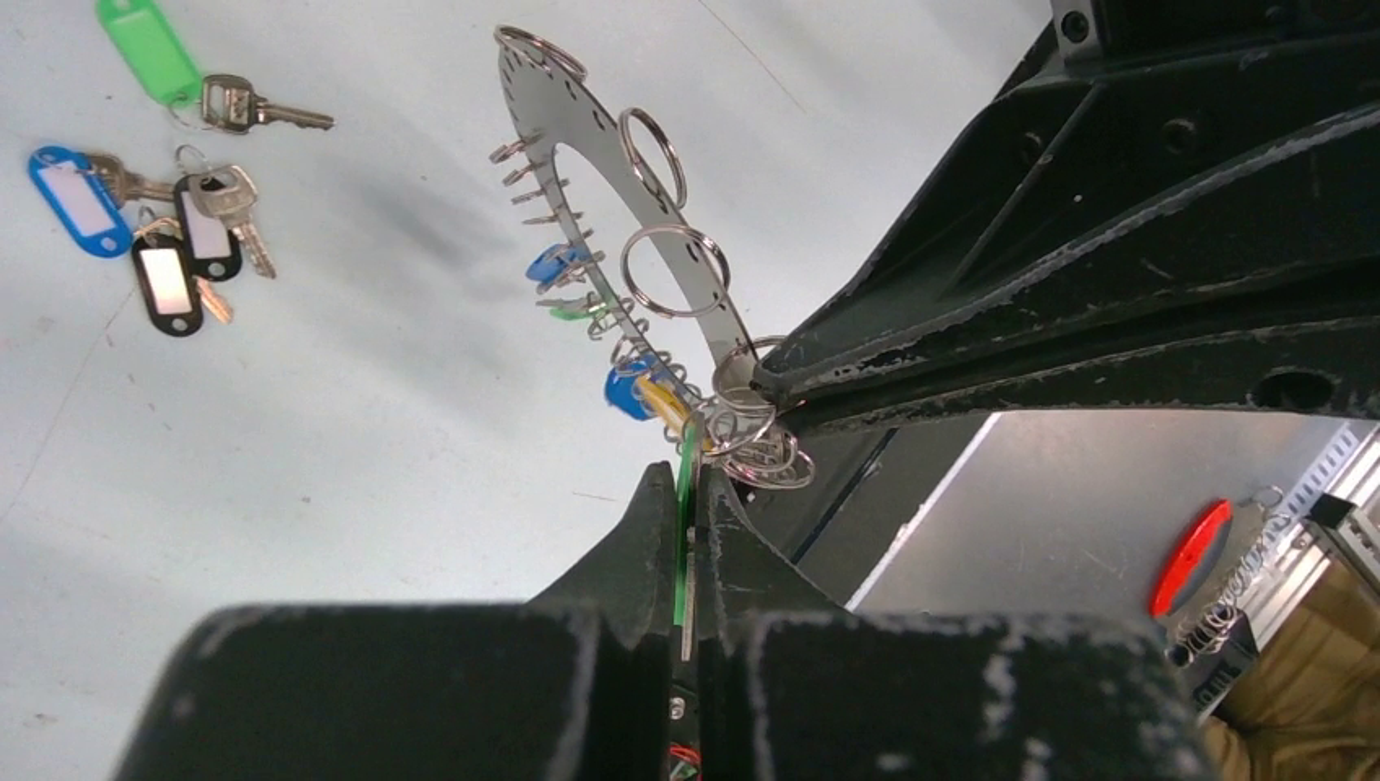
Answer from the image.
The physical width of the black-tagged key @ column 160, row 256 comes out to 0.023 m.
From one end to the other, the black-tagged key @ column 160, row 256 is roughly 0.049 m.
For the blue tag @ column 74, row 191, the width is 0.023 m.
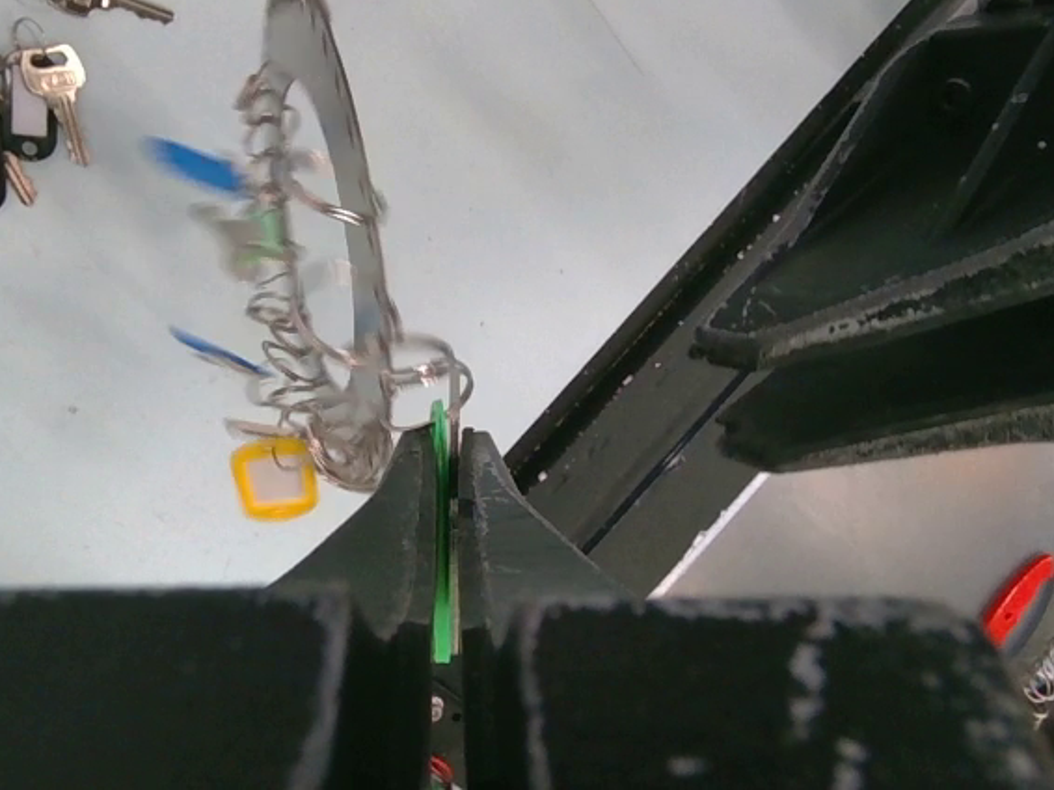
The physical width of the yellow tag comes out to 0.041 m.
